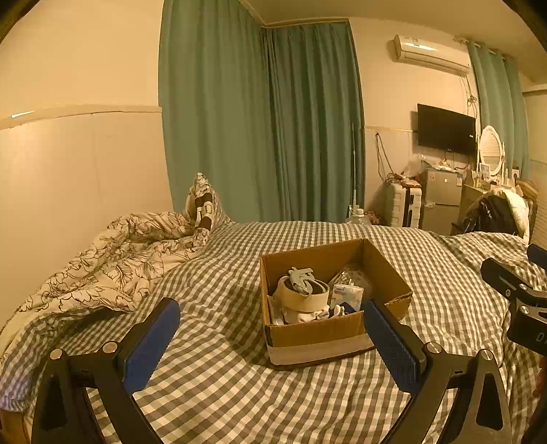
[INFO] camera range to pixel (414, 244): 55 centimeters
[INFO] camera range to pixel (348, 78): 186 centimeters
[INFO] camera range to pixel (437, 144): 168 centimeters
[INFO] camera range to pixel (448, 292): 36 centimeters
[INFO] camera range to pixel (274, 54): 192 centimeters
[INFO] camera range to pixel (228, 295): 43 centimeters
